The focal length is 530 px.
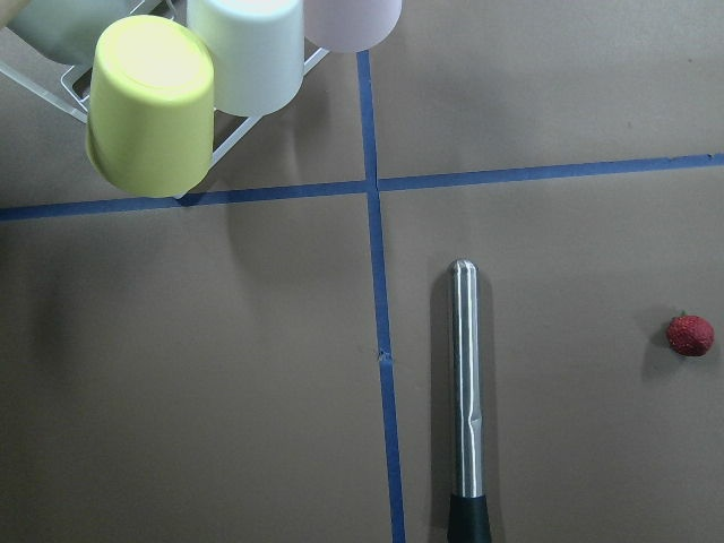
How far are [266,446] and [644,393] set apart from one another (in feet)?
0.957

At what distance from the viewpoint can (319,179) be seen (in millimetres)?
414

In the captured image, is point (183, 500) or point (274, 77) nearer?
point (274, 77)

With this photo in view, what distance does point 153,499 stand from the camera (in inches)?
15.88

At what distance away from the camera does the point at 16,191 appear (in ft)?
1.367

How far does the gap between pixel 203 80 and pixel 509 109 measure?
9.66 inches

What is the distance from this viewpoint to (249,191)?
0.414 m

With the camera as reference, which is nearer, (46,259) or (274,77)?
(274,77)

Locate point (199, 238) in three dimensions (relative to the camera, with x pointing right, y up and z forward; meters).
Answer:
(-0.128, 0.029, 0.413)

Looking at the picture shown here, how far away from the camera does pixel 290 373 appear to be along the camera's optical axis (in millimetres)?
406

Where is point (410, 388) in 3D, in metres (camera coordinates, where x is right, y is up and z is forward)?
(0.036, -0.088, 0.404)

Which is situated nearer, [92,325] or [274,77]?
[274,77]

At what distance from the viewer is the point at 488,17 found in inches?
16.45

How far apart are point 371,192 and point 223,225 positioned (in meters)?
0.119

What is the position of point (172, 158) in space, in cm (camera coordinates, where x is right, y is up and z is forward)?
(-10.7, 6.5, 29.7)

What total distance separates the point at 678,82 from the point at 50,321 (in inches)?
20.78

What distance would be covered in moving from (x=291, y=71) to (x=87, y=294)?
0.241m

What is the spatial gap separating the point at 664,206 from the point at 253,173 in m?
0.321

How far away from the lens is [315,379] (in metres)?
0.406

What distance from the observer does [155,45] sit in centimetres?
26.8

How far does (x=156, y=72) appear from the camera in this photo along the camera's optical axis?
0.863ft
